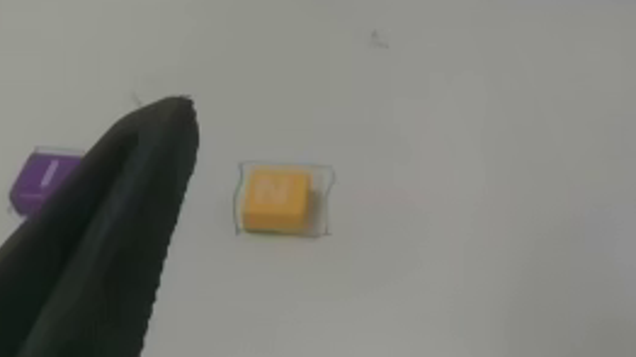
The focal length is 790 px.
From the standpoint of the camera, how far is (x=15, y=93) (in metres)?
0.474

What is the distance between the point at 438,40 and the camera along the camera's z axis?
49.2 centimetres

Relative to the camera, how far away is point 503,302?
360 mm

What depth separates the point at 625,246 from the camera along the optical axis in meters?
0.377

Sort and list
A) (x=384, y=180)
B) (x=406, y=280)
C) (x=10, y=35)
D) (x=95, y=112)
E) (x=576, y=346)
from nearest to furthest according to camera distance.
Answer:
1. (x=576, y=346)
2. (x=406, y=280)
3. (x=384, y=180)
4. (x=95, y=112)
5. (x=10, y=35)

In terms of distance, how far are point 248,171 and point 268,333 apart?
10.0cm

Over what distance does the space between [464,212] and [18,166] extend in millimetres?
234

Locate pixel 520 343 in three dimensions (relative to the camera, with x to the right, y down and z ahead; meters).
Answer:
(0.091, 0.074, 0.345)

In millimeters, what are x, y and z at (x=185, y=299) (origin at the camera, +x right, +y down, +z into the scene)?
(-59, 55, 371)

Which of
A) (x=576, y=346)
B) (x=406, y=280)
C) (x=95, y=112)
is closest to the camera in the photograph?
(x=576, y=346)

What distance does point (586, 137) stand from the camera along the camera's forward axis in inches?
16.92

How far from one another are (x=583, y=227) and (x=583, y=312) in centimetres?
5.1

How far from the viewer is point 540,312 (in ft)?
1.164

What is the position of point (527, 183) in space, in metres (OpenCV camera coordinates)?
(0.112, 0.003, 0.409)

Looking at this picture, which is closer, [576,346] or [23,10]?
[576,346]

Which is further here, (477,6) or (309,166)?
(477,6)

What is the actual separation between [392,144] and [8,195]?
0.648 feet

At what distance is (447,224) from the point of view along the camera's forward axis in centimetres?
39.3

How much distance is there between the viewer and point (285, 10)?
0.519 metres

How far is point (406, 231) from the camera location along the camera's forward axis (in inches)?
15.42

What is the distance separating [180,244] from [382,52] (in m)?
0.178

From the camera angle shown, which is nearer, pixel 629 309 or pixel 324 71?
pixel 629 309

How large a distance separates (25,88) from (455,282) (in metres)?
0.273
